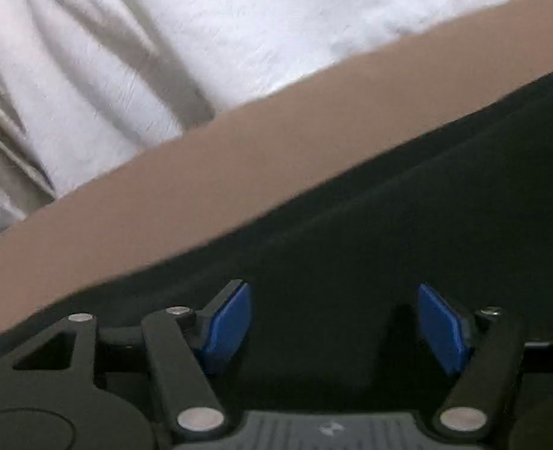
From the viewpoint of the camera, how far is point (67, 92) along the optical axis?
0.660m

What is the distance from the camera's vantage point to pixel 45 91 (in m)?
0.655

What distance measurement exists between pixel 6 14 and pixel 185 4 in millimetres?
367

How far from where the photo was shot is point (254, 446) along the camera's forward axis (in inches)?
2.35

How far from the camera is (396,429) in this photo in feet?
0.201

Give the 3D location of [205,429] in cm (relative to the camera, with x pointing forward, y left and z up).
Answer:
(6.3, 1.2, -3.1)

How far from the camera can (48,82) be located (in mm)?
645

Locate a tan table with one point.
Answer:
(204,175)

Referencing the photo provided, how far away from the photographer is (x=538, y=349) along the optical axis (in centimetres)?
8.5

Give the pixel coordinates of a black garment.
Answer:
(534,199)

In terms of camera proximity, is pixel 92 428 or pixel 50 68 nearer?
pixel 92 428

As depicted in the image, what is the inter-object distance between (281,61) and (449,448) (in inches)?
19.67

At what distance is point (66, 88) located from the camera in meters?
0.656

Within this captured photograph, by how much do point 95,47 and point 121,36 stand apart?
6.7cm

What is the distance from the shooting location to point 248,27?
47.8 cm

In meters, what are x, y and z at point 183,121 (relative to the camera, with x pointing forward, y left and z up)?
(0.623, 0.136, 0.147)
